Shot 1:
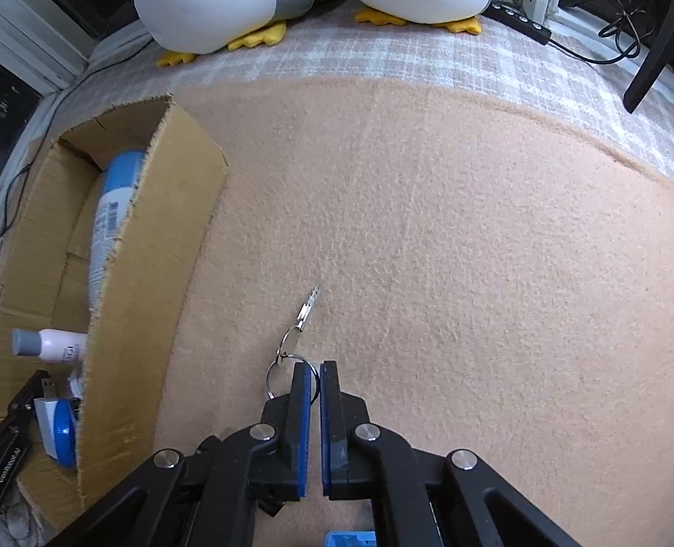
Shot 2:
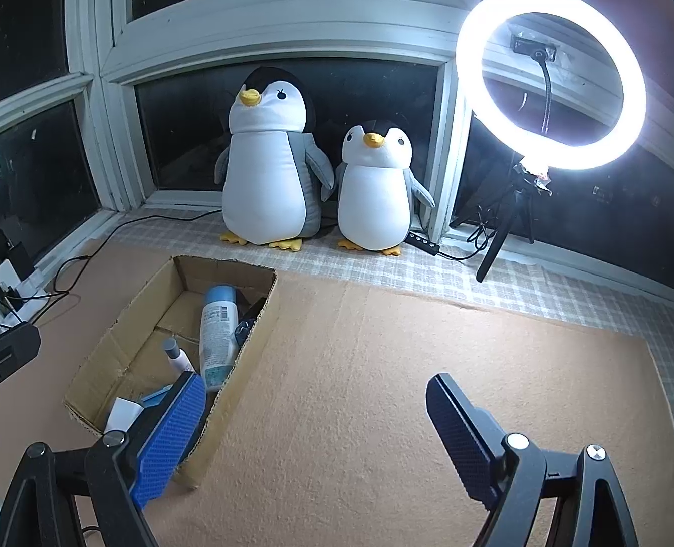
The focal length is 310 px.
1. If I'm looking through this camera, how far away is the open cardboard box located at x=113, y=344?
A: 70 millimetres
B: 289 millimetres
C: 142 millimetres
B
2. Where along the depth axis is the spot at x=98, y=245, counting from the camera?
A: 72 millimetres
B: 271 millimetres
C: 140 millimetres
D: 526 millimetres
D
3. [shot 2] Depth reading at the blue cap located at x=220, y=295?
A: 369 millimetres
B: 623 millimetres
A
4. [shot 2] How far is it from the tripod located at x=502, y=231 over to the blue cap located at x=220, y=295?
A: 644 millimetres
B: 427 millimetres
B
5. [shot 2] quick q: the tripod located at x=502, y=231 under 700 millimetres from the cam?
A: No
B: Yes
B
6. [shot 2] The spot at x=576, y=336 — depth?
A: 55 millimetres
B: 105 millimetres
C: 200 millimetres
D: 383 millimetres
D
